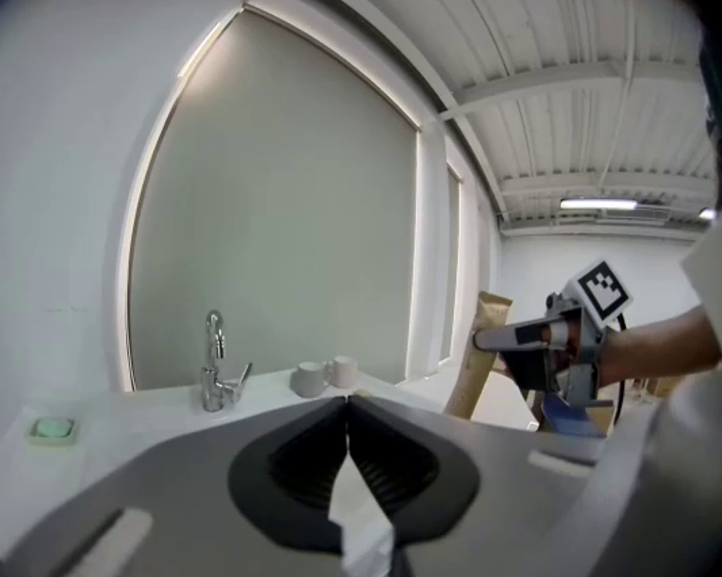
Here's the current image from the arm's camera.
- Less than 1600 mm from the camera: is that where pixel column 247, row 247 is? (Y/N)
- Y.
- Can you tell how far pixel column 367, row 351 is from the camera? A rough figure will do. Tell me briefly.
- Close to 1103 mm.
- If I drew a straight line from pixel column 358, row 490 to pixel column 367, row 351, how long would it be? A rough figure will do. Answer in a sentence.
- I'd say 831 mm.
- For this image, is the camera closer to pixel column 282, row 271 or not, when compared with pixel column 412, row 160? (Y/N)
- Y.
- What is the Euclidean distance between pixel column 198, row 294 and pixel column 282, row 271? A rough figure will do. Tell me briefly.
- Best guess: 306 mm.
